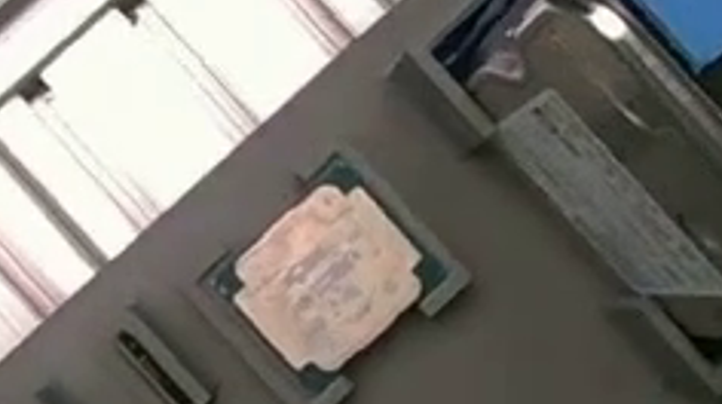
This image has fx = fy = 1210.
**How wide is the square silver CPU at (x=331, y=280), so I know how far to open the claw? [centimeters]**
about 4.9 centimeters

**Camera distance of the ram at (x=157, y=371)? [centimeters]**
about 33.7 centimeters

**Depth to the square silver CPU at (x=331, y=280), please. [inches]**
about 13.6 inches

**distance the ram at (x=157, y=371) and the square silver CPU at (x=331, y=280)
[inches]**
about 2.2 inches

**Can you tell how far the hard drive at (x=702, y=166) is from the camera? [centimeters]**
about 22.9 centimeters

